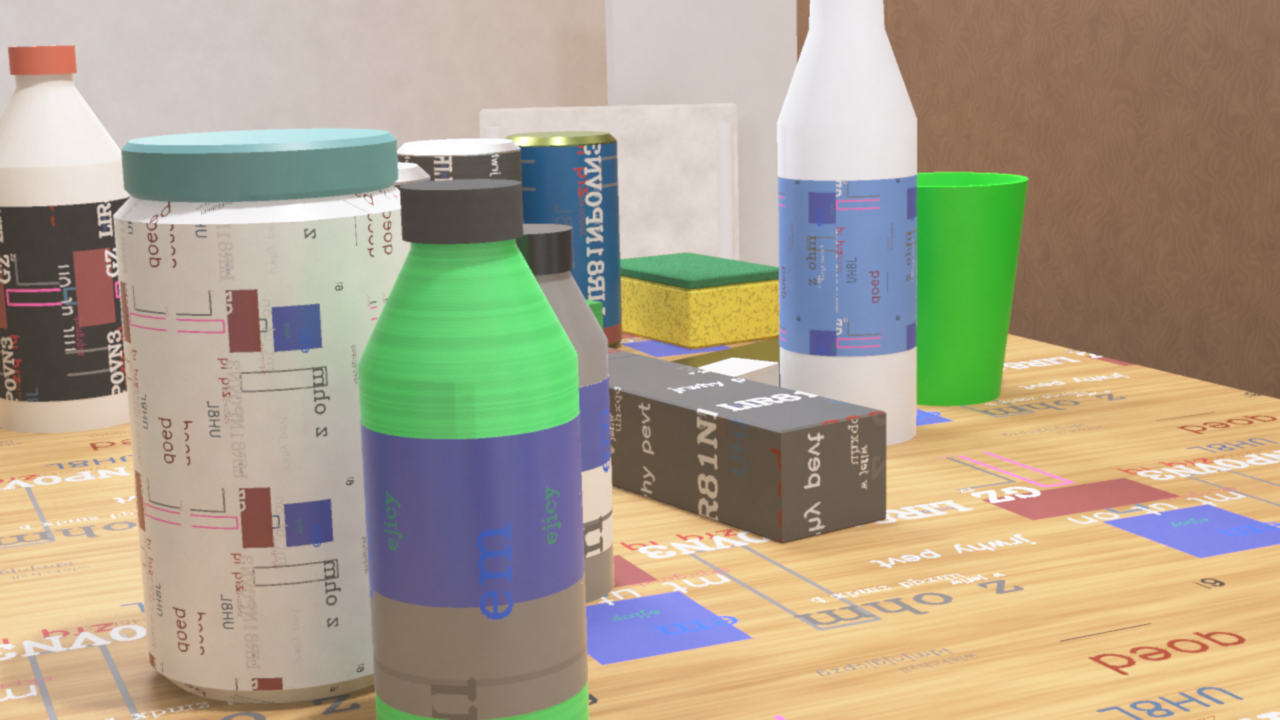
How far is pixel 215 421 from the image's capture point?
47.5cm

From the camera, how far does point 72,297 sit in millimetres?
835

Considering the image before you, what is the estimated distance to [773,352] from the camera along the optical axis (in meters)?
0.958

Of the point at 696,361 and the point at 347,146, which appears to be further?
the point at 696,361

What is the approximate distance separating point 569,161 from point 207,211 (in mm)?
528

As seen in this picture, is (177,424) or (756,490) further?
(756,490)

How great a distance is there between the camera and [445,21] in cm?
409.3

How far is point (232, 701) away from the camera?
0.496 metres

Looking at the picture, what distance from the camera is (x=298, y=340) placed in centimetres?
47.3

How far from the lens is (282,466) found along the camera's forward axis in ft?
1.566

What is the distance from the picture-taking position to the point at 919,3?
1.254m

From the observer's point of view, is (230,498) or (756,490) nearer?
(230,498)

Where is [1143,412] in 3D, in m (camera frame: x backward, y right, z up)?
(-0.829, 0.232, -0.024)

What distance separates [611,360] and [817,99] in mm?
140

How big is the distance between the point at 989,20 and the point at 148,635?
0.824 meters

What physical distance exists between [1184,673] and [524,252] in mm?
230

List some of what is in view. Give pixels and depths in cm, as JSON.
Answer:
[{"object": "jar", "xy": [254, 399], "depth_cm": 47.3}, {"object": "bottle", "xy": [58, 254], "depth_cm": 83.0}]

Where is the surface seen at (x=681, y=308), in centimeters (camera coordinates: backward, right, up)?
(-102.0, 2.4, 2.9)
